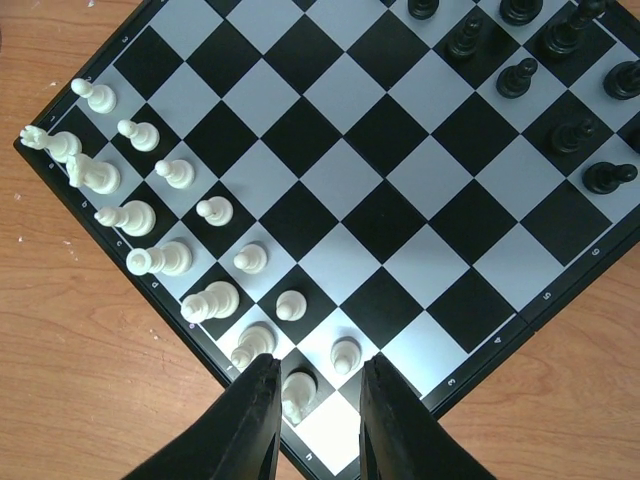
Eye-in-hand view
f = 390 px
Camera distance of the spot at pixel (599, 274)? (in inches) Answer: 7.6
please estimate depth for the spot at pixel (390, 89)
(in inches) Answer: 8.0
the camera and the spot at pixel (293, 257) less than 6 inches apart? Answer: no
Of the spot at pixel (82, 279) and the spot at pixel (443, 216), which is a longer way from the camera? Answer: spot at pixel (82, 279)
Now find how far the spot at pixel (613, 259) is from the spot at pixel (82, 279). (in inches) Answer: 11.8
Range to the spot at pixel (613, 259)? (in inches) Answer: 7.5
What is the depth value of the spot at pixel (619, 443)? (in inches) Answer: 8.1
